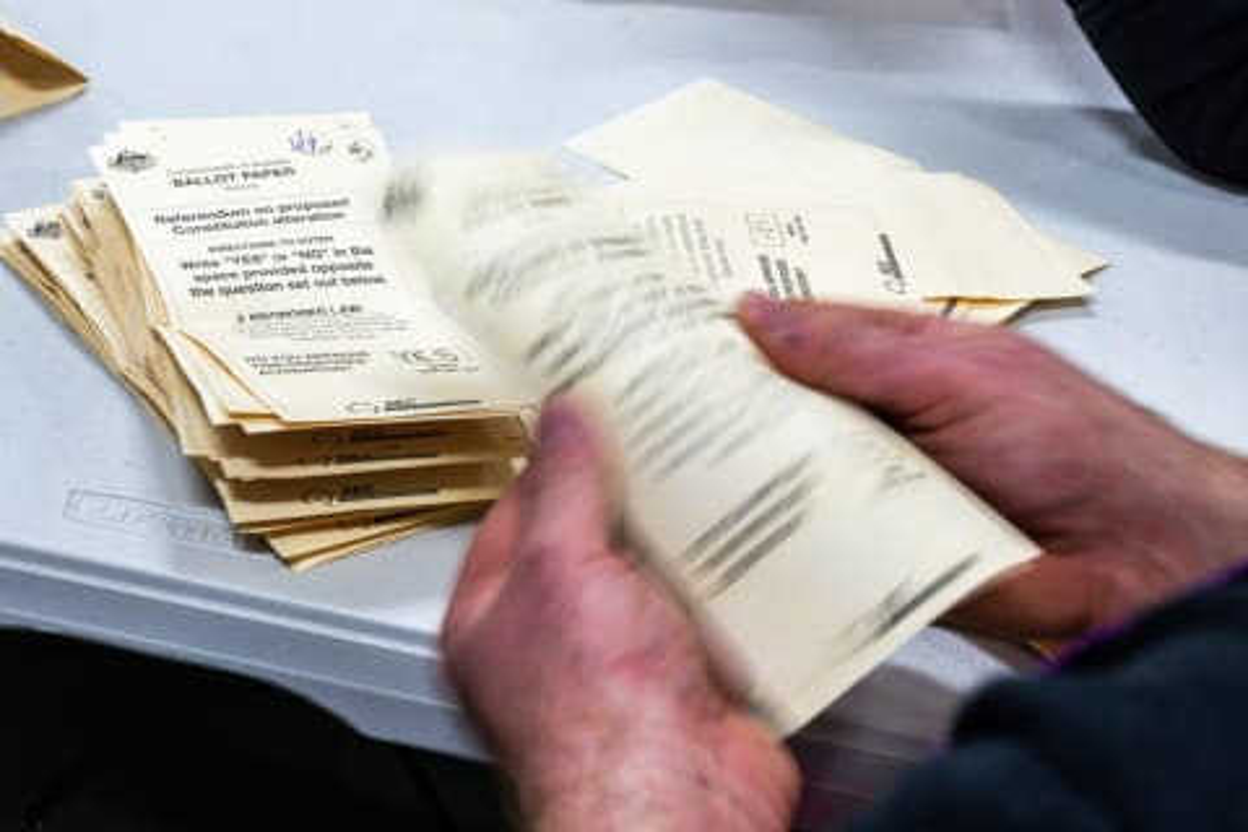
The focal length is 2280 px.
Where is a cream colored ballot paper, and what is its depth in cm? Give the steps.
Position in the image: (708, 438)
Endpoints: (427, 167), (911, 635)
Size in pixels = sqrt((911 - 427)**2 + (635 - 167)**2) = 673 px
Real size ~ 19.0 cm
Distance = focal length * real size / size in pixels = 2280 * 19.0 / 673 = 64.4 cm
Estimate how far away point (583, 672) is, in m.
0.613
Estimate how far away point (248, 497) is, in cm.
72.9
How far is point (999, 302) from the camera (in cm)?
85.1
